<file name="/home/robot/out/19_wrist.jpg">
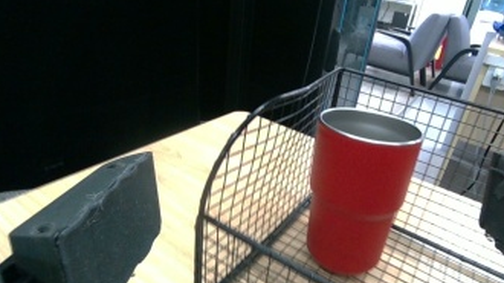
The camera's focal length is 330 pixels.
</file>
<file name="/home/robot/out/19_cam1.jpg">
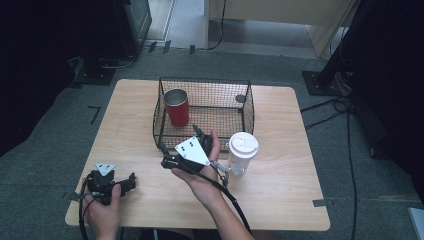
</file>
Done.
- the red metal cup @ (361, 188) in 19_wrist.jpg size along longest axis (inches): 5.9
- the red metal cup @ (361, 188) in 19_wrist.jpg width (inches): 2.9
